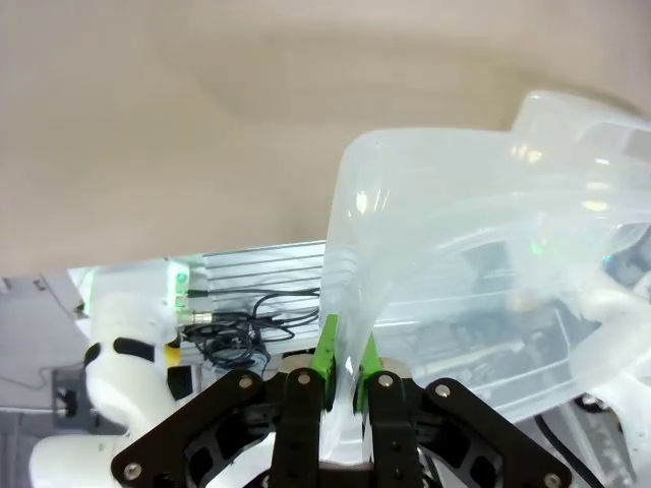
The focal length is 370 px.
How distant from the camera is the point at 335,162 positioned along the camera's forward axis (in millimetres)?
347

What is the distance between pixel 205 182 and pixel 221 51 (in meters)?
0.124

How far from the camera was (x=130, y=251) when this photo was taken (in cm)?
35.9

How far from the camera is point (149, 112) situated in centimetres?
26.4

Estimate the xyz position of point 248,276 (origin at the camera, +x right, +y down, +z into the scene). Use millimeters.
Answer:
(-134, 47, 633)

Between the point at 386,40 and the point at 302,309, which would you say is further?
the point at 302,309

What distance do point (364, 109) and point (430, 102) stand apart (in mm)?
67

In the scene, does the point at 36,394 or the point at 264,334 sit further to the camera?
the point at 36,394

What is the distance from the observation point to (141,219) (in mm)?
334

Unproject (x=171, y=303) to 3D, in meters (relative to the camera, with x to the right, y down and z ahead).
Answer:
(-0.226, 0.079, 0.504)

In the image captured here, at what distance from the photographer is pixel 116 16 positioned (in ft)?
0.662

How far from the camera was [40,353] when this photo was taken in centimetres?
173.1

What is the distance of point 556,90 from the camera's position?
0.338 m

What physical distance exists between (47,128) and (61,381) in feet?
8.236

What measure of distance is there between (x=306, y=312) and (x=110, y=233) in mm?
474

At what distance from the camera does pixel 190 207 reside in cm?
34.2

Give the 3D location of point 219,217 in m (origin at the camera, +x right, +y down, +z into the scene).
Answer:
(-0.107, -0.032, 0.359)

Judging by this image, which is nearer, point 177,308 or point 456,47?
point 456,47

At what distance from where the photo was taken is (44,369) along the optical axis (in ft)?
6.039

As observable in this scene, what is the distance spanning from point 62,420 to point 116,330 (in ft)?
7.856

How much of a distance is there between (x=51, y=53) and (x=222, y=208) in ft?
0.725

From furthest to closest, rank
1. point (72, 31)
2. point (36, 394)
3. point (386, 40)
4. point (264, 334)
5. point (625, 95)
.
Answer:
point (36, 394), point (264, 334), point (625, 95), point (386, 40), point (72, 31)

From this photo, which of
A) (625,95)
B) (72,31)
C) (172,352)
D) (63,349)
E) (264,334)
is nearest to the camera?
(72,31)
